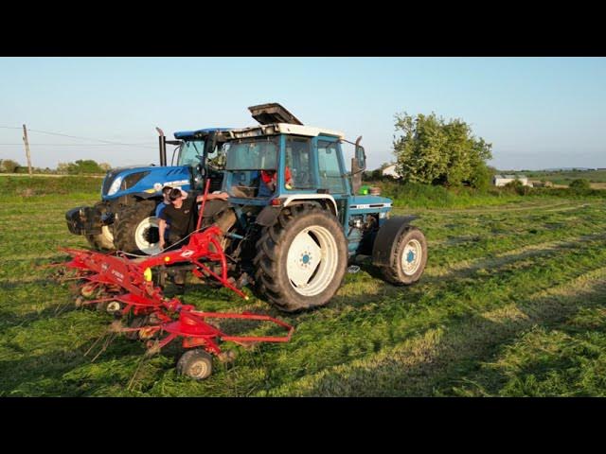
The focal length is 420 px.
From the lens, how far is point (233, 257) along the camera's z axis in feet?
18.0

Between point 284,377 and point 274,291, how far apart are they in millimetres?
1330

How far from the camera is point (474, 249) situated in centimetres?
959

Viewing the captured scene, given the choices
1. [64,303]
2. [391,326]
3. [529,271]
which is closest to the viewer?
[391,326]

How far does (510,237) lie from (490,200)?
18.2 metres

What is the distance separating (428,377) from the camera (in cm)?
368

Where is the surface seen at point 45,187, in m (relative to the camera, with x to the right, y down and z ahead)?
(-16.61, -2.54, 27.33)

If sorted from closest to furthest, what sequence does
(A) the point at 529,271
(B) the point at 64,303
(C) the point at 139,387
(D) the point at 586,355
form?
(C) the point at 139,387
(D) the point at 586,355
(B) the point at 64,303
(A) the point at 529,271

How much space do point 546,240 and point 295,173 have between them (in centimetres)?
853

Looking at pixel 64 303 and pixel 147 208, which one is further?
pixel 147 208

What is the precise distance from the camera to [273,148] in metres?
5.70

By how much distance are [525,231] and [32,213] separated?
19.0 metres

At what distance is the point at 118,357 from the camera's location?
403 cm

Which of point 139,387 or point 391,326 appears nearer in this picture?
point 139,387

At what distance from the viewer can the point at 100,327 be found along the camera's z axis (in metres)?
4.74

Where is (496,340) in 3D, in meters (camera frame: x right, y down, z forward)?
(2.08, 1.22, 4.54)

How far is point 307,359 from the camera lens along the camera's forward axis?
156 inches

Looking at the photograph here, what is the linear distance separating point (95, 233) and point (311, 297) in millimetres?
4974

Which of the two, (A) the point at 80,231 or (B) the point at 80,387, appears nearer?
(B) the point at 80,387

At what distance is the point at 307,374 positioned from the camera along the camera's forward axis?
3672 millimetres

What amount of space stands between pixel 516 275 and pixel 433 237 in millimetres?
4933

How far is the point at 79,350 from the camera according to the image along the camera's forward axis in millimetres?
4246

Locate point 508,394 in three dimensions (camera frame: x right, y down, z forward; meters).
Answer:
(1.62, 1.32, 3.32)
